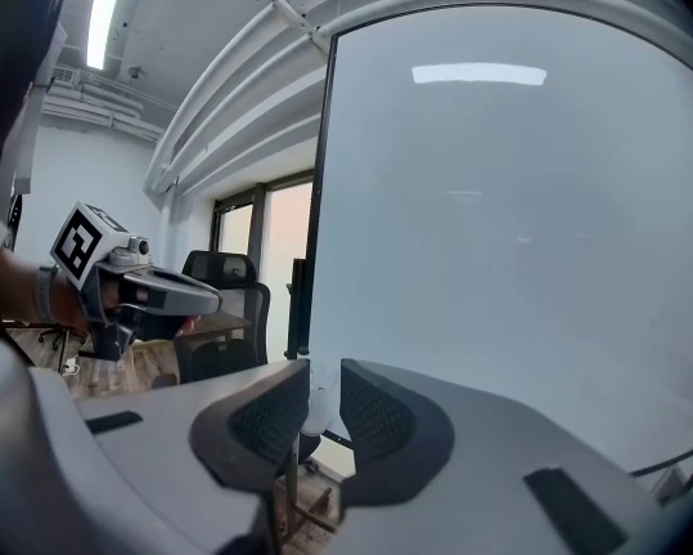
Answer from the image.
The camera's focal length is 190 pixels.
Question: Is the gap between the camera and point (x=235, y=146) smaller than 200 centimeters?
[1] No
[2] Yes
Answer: [2]

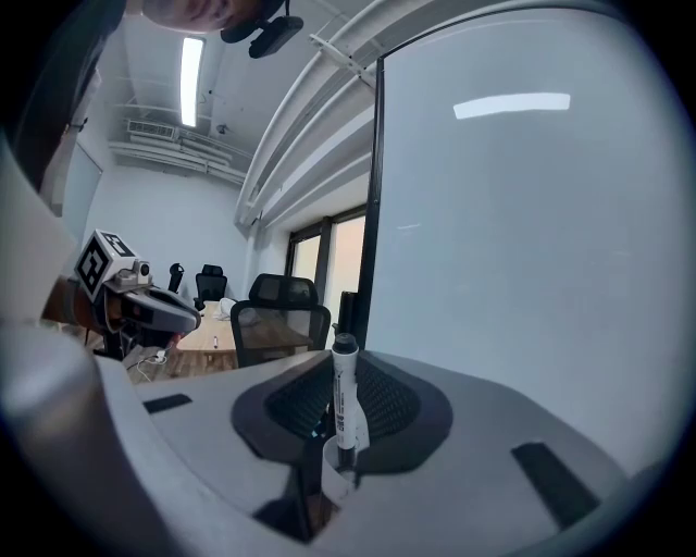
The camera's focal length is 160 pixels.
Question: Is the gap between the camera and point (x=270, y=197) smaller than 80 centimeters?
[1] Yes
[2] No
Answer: [2]

